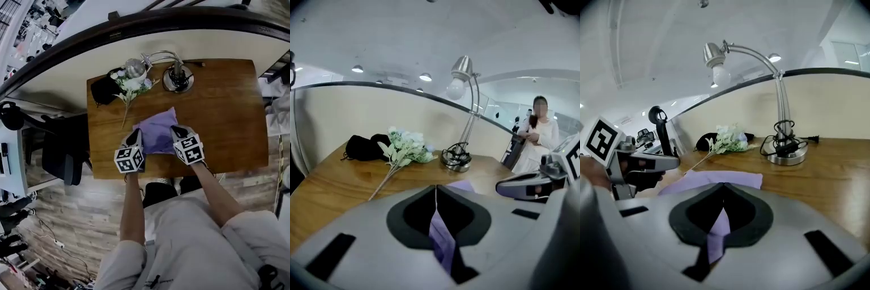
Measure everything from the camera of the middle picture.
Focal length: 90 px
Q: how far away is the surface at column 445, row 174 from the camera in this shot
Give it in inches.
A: 12.2
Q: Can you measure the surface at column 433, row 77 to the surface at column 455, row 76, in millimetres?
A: 4429
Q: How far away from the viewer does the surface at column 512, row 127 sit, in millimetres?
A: 2472
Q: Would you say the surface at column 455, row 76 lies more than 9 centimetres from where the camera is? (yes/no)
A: yes
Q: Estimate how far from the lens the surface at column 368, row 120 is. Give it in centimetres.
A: 33.2
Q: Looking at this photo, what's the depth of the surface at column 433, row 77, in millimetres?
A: 3437
